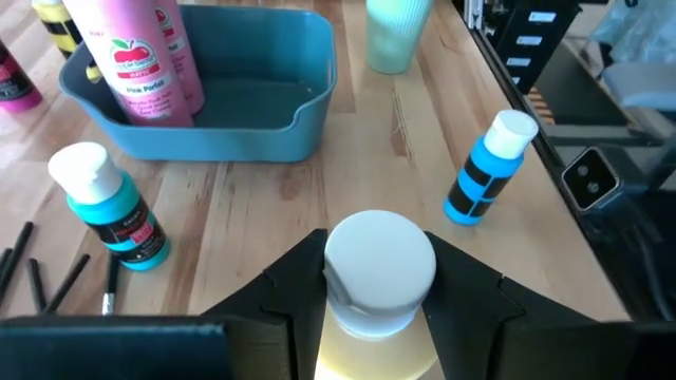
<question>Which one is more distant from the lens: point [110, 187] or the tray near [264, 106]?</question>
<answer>the tray near [264, 106]</answer>
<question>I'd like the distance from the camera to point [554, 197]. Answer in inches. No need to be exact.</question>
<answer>about 12 inches</answer>
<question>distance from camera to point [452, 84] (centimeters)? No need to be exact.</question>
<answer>about 41 centimeters</answer>
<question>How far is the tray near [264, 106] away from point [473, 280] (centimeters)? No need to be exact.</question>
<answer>about 32 centimeters</answer>
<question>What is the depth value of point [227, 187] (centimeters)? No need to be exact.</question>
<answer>about 29 centimeters</answer>
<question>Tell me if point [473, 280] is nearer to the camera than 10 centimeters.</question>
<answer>yes</answer>
